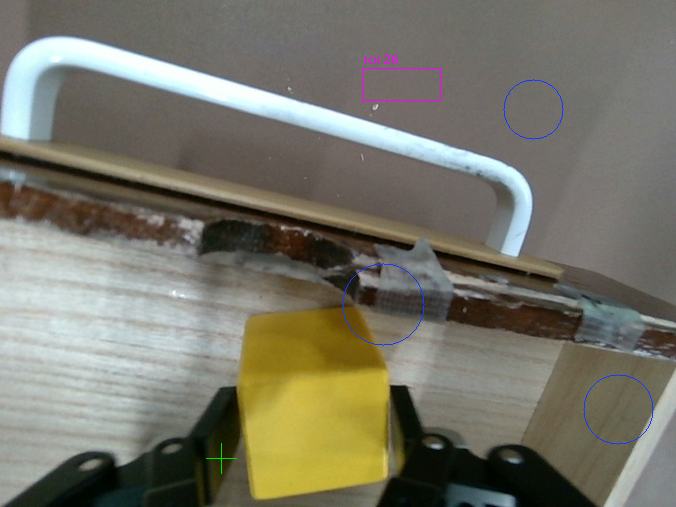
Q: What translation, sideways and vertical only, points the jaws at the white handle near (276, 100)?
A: left by 0.3 inches; up by 4.3 inches
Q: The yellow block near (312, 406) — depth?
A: ~5.1 inches
